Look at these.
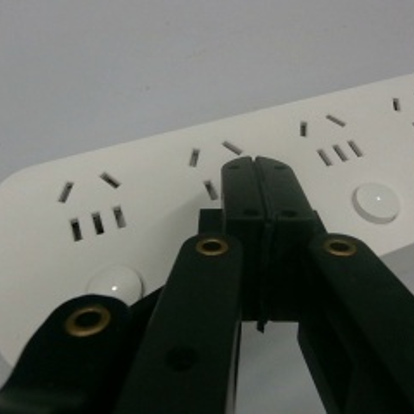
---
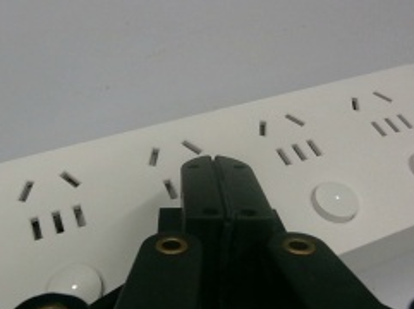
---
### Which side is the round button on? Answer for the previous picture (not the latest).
right

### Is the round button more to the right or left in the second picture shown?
right

